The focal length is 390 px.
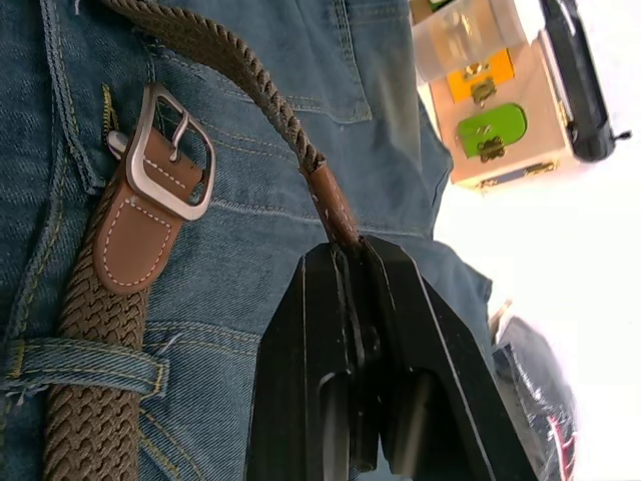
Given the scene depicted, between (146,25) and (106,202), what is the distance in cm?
7.0

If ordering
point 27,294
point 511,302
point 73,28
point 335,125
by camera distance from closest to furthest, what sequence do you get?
point 27,294, point 73,28, point 335,125, point 511,302

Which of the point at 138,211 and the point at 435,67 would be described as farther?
the point at 435,67

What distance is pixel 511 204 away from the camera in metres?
0.59

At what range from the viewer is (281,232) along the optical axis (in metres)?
0.22

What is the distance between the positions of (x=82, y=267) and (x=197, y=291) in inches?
2.12

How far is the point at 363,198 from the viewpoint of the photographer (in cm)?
31.0

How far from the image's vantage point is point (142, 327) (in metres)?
0.14

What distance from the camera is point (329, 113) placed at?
296 millimetres

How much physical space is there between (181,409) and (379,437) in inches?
4.31

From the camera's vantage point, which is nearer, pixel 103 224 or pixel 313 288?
pixel 313 288

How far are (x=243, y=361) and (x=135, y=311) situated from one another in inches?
2.57

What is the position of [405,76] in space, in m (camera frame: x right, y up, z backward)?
(0.073, 0.141, -0.342)

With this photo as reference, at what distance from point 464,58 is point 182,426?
0.46 metres

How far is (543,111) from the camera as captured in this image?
45.3 cm

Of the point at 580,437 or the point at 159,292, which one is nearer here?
the point at 159,292

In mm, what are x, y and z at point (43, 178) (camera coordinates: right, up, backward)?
(-94, 20, -130)

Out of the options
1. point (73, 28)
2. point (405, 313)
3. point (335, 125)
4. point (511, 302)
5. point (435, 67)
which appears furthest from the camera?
point (511, 302)

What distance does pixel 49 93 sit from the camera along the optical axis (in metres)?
0.14

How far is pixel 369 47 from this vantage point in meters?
0.34

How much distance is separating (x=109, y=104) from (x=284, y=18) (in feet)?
0.58

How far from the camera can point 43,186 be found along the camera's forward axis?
12.9 centimetres

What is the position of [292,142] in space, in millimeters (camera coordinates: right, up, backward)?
(-7, 22, -92)
